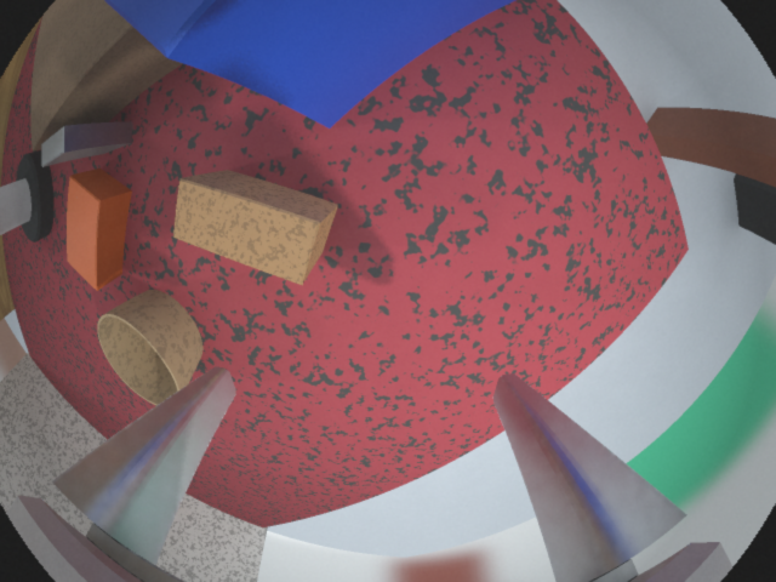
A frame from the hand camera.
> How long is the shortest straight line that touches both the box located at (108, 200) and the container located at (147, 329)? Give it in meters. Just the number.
0.020
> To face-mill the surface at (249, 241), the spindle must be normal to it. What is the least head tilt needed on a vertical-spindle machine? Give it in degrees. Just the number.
0
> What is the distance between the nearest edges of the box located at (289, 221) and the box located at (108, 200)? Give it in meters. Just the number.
0.075
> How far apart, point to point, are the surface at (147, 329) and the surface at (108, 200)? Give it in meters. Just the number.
0.081
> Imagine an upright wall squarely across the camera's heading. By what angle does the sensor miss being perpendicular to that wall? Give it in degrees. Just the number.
27
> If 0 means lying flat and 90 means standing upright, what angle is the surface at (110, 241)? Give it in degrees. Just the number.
90
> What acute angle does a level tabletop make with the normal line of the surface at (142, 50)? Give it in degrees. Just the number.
0
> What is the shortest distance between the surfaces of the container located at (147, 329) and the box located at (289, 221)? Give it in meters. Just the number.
0.069
